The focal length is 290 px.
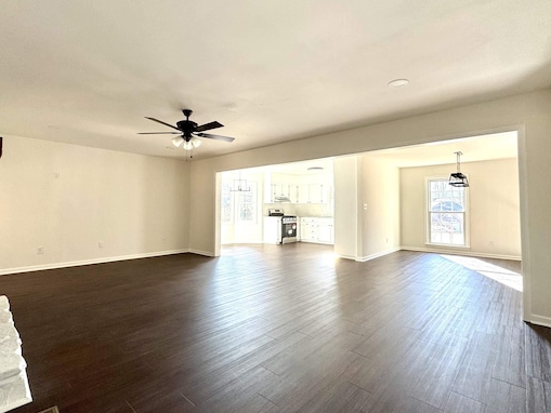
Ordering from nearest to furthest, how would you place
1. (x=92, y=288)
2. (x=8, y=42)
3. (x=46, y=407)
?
(x=46, y=407) → (x=8, y=42) → (x=92, y=288)

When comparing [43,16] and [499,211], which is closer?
[43,16]

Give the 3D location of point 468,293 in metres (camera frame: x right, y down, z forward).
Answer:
(2.81, 1.27, 4.37)

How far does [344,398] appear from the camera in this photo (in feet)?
6.41

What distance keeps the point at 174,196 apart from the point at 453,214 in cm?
766

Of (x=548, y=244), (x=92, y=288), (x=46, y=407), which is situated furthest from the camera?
(x=92, y=288)

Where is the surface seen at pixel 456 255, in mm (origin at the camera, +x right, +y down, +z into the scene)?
(4670, 1257, 7689)

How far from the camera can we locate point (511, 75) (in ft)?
9.39

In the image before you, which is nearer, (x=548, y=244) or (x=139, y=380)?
(x=139, y=380)

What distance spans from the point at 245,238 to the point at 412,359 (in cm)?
792

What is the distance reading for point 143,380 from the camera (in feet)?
6.91

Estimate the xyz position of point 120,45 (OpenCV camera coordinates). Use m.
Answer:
(-1.26, -1.31, 2.25)

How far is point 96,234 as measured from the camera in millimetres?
6308

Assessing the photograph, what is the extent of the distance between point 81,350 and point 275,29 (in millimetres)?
3108

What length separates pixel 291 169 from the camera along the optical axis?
9338mm

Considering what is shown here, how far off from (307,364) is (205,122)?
350cm

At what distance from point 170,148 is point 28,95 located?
313cm

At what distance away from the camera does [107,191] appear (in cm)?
646

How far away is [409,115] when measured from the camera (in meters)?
4.03

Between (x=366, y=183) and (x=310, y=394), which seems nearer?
(x=310, y=394)

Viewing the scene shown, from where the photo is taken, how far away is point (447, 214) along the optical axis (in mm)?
8186

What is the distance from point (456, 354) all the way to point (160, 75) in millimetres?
3716

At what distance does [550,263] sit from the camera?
322cm
